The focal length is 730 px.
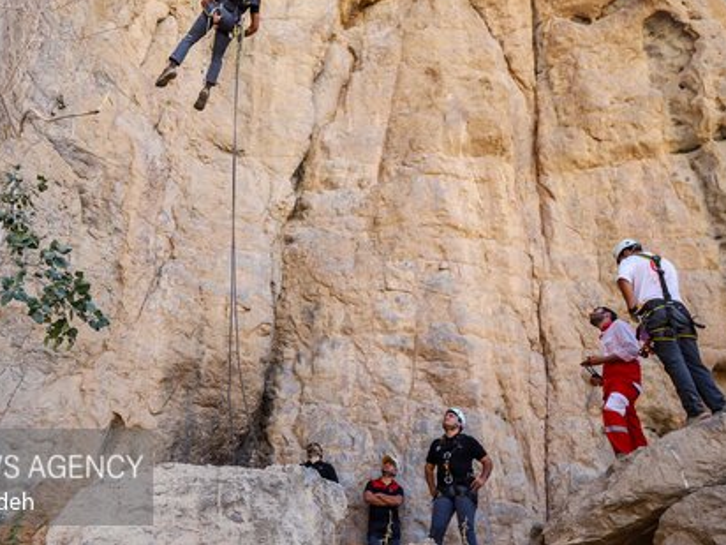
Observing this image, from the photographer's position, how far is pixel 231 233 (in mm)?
9491

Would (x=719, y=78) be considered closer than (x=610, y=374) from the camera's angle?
No

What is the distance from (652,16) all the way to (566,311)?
202 inches

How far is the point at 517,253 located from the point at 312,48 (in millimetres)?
4515

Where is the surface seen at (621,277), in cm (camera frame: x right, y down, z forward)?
(248, 5, 723)

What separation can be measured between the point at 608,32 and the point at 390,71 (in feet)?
11.4

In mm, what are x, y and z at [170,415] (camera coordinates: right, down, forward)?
(-2229, 1647, 8258)

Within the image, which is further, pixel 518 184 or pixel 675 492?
pixel 518 184

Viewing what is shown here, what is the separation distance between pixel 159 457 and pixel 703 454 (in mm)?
5394

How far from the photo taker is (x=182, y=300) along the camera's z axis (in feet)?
28.6

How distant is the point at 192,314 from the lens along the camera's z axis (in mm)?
8772

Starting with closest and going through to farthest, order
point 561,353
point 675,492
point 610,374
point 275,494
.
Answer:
point 275,494 → point 675,492 → point 610,374 → point 561,353

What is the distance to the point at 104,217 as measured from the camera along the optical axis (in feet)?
25.8

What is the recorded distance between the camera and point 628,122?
1106cm

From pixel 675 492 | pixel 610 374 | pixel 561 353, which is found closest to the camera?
pixel 675 492

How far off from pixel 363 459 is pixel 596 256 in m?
4.42

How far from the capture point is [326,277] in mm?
9867

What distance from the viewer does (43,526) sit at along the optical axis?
15.7ft

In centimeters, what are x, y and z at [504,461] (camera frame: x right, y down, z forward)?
(169, 226, 889)

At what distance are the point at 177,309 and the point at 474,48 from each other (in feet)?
20.8

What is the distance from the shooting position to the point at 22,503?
6.05 m

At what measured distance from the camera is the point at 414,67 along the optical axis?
37.3 ft

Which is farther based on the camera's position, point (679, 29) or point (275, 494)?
point (679, 29)
